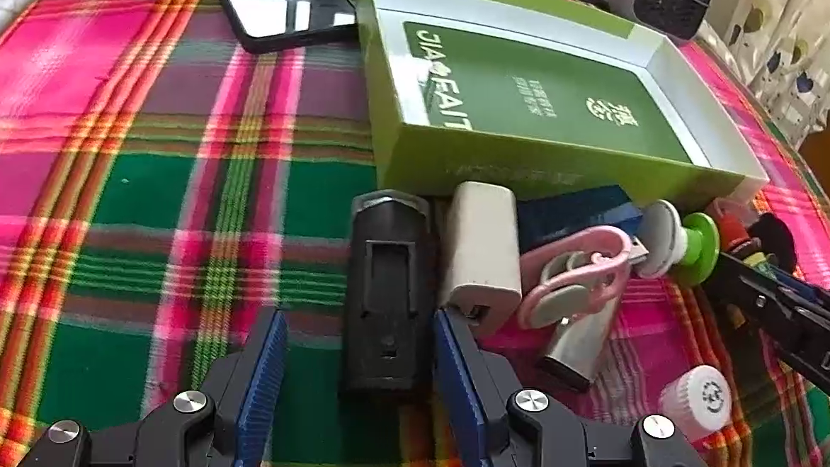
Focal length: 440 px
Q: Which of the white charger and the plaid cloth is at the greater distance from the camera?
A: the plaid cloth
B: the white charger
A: A
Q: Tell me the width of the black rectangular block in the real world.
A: 2.5 cm
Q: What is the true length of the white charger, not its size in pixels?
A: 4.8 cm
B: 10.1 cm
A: A
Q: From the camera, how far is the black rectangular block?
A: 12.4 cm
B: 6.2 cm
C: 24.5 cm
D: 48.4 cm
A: A
